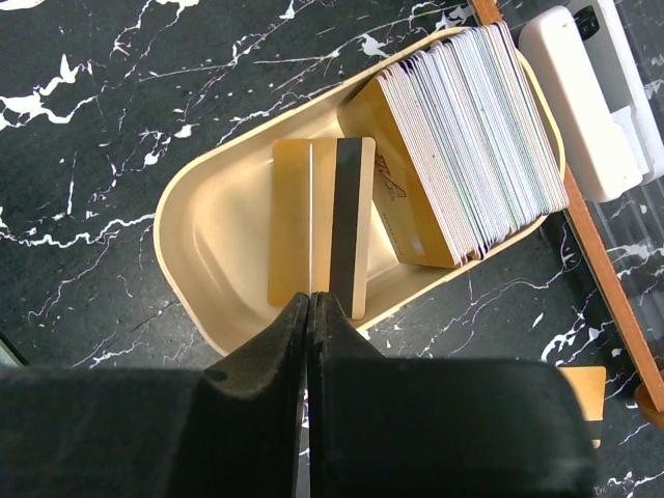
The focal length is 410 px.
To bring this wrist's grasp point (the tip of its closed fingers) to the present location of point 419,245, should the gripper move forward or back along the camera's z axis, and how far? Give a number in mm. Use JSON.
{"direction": "forward", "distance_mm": 43}

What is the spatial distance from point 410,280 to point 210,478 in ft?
0.59

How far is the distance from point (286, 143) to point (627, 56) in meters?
0.18

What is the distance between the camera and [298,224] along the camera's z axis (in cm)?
18.8

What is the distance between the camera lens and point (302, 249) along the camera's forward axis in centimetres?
18.7

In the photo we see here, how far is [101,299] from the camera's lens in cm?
21.2

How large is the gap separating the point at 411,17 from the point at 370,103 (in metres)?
0.08

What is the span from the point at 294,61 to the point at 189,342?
16.0cm

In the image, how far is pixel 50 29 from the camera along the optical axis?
0.20 m

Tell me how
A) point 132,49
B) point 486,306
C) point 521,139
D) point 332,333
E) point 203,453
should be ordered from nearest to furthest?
1. point 203,453
2. point 332,333
3. point 521,139
4. point 132,49
5. point 486,306

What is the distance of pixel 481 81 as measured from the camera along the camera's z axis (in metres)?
0.17

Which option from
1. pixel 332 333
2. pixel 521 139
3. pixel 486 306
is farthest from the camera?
pixel 486 306

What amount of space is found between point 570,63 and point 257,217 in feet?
0.58

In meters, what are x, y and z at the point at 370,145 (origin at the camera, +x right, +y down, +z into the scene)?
(0.017, -0.047, 0.179)

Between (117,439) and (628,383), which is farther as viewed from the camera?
(628,383)

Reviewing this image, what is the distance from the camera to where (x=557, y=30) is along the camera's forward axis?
20.1 cm

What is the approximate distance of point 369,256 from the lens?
8.80 inches

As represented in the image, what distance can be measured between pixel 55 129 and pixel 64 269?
71 millimetres

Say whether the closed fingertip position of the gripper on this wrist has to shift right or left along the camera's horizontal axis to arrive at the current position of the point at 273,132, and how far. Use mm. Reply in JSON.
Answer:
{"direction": "left", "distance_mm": 19}

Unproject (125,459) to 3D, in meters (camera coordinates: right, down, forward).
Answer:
(-0.015, 0.015, 0.029)

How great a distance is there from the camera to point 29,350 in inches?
8.24

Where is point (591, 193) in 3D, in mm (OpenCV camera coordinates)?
(142, -33, 222)

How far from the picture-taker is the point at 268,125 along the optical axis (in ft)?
0.57

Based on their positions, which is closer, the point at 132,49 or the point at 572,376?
the point at 132,49

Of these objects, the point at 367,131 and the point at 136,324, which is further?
the point at 136,324

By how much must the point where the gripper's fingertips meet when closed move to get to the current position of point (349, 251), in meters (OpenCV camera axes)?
(0.015, -0.017, 0.031)

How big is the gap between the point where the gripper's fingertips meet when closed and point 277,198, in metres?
0.07
